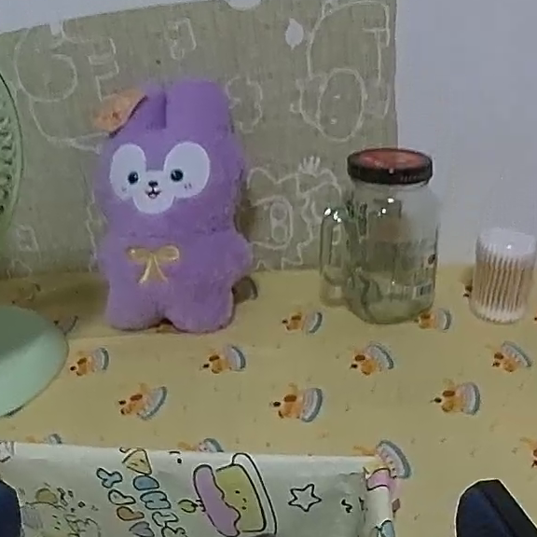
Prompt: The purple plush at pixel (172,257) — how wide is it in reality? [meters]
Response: 0.115 m

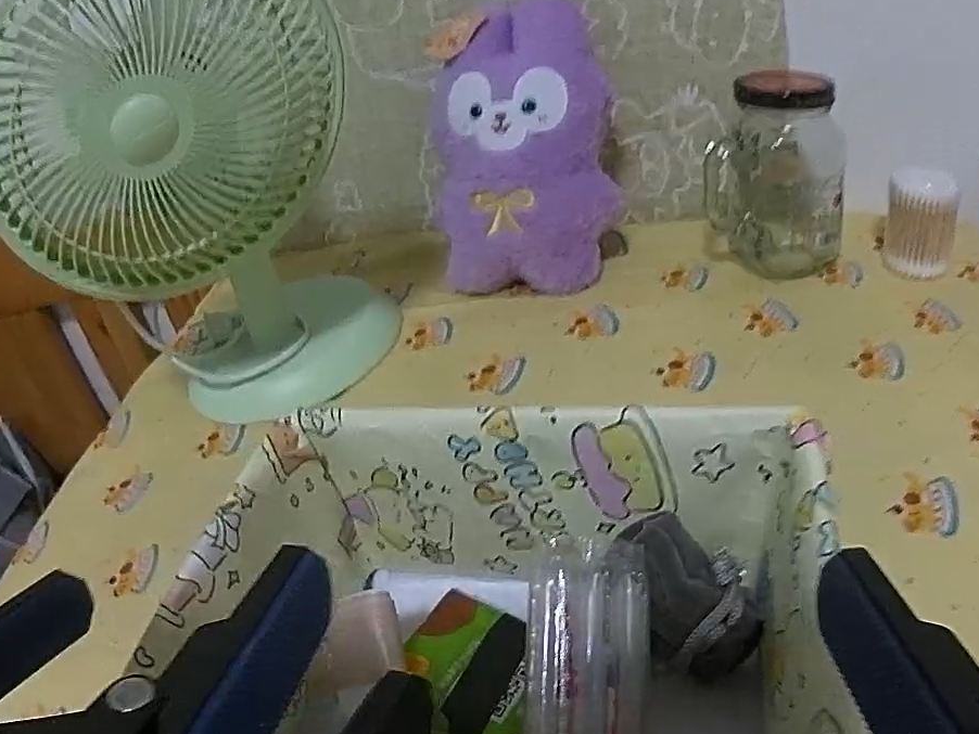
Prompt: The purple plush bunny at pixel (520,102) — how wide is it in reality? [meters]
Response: 0.117 m

